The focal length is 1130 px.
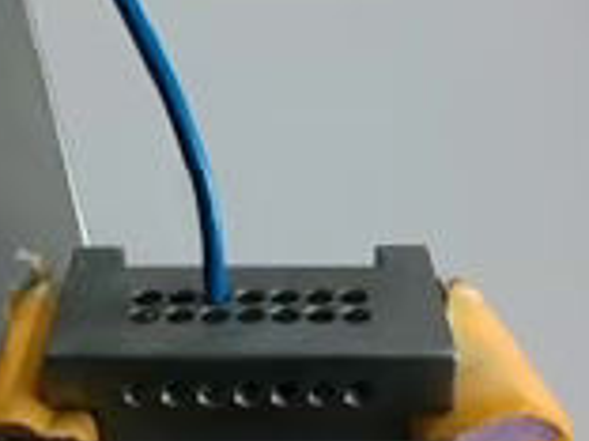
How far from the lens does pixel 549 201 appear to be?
1053 mm

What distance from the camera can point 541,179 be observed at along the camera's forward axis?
3.442 feet

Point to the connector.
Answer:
(251,341)

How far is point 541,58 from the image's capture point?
1.046 meters

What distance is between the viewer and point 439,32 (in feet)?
3.124

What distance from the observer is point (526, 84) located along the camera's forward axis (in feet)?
3.403

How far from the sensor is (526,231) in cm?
104.5
